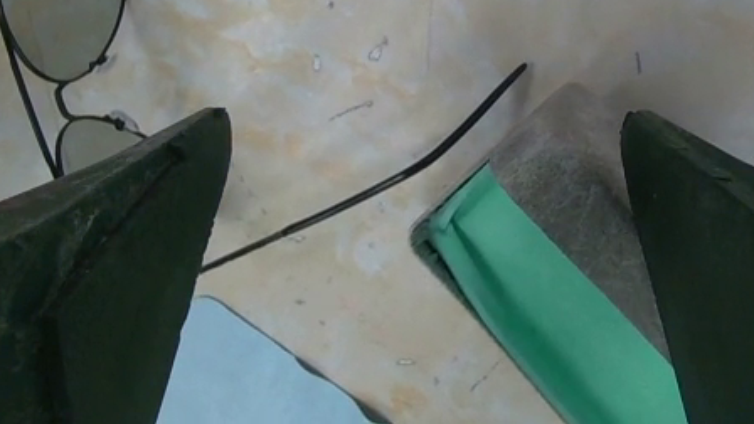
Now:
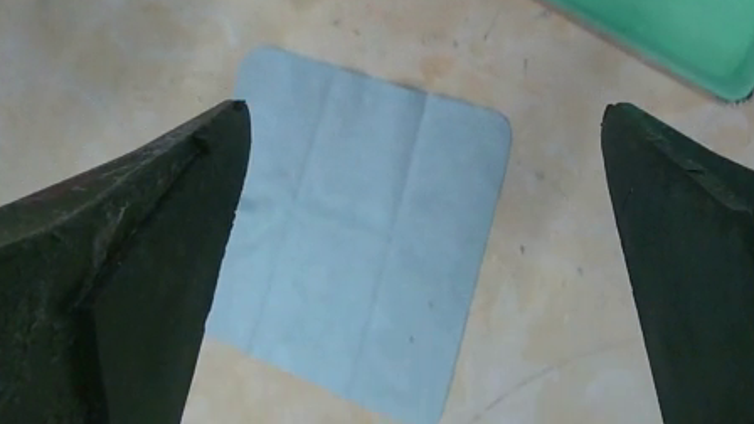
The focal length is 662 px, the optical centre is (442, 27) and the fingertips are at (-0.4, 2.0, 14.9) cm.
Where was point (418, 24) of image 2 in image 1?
[396, 341]
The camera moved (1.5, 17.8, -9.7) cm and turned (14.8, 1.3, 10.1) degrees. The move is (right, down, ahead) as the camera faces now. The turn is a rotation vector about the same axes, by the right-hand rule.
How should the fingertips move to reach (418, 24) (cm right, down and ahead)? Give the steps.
Same point in image 1: (396, 341)
Lens distortion: small
Corrected for the turn = (396, 341) rotated by (-14.8, -1.3, -10.1) degrees = (454, 591)
Shift in y = 591 - 24 = 567 px
Pixels from centre = 591 - 27 = 564 px
Depth = (focal length * move down - pixels from centre * move ahead) / shift = (662 * 17.8 - 564 * (-9.7)) / 567 = (11783.6 - (-5470.8)) / 567 = 17254.4 / 567 = 30.4 cm
Right of the camera = (x - centre x) * depth / focal length = (418 - 442) * 30.4 / 662 = -1.1 cm
Down from the camera = (y - centre y) * depth / focal length = (24 - 27) * 30.4 / 662 = -0.1 cm
From the fingertips = (right, down, depth) - fingertips = (-1.1, -0.1, 30.4) - (-0.4, 2.0, 14.9) = (-0.7, -2.1, 15.5) cm
If I closed now, would that point be between the fingertips? no
